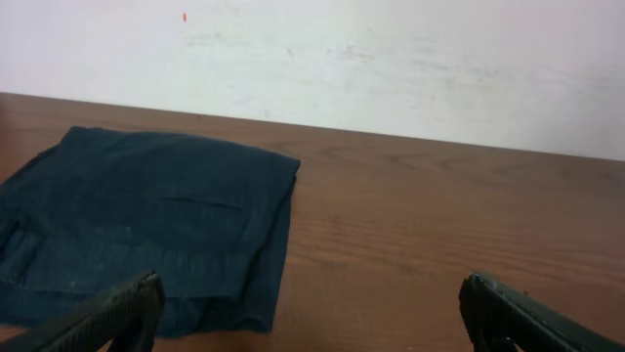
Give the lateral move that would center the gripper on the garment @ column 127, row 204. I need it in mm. 174 left
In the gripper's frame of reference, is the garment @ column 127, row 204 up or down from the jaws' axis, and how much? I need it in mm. 80 down
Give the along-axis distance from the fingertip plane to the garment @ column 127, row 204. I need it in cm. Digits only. 18.0
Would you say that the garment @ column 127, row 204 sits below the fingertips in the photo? no
